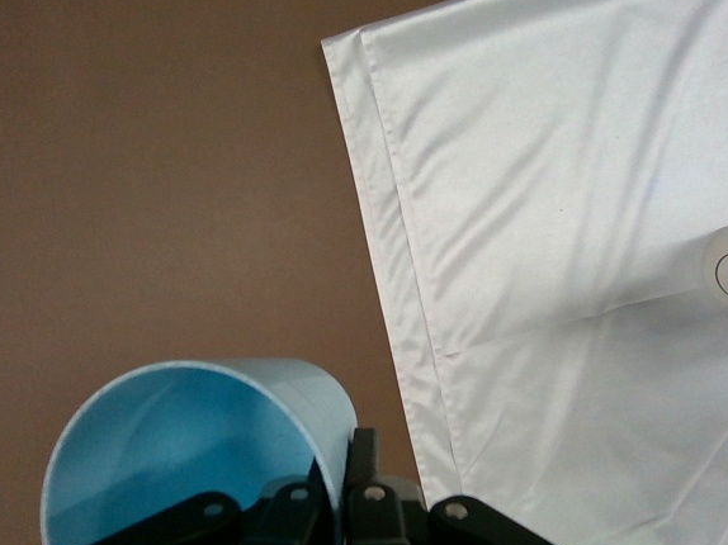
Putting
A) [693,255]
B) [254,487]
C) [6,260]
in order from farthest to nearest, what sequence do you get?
[6,260] → [693,255] → [254,487]

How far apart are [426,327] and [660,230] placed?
0.844ft

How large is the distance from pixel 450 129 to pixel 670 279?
0.272 metres

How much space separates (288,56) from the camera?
1.705 ft

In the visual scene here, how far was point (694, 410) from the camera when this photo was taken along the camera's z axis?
0.495 metres

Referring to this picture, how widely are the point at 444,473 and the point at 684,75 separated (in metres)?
0.477

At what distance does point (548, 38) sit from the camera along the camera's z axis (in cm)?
48.9

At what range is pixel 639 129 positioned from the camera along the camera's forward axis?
48.4cm

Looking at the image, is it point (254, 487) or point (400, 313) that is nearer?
point (254, 487)

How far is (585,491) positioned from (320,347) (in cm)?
32.5

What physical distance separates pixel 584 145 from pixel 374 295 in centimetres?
26.4

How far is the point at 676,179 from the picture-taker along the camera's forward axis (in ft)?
1.586

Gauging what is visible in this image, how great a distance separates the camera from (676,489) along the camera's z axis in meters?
0.501

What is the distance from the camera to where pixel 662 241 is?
1.603ft

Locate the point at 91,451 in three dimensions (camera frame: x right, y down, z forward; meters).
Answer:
(-0.077, 0.051, 0.140)

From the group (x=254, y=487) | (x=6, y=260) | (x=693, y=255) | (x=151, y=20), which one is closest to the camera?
(x=254, y=487)

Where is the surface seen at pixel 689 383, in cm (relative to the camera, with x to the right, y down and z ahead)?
(33.8, 11.5, 49.4)

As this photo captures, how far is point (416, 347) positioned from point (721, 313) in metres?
0.314

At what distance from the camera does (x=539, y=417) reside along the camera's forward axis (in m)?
0.513

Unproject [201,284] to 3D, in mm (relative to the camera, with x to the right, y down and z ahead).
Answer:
(-180, 14, 547)

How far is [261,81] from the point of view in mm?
525

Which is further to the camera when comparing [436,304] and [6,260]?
[6,260]

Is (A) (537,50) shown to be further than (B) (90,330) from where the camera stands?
No
